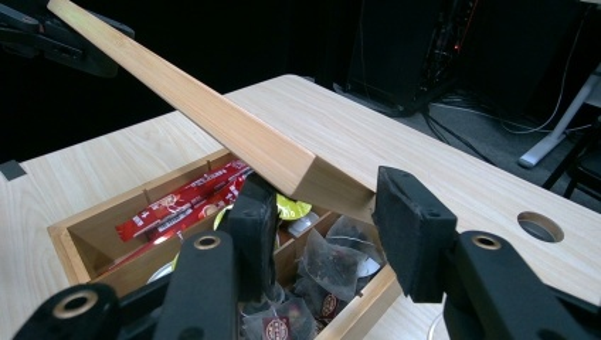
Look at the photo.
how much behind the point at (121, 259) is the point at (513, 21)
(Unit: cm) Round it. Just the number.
124

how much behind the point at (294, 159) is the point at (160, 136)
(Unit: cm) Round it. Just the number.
42

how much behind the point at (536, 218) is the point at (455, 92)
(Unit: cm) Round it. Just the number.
175

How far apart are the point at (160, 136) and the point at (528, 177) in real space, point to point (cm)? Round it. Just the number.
165

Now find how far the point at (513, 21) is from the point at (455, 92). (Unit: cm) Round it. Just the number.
64

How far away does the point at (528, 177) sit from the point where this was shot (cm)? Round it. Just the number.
147

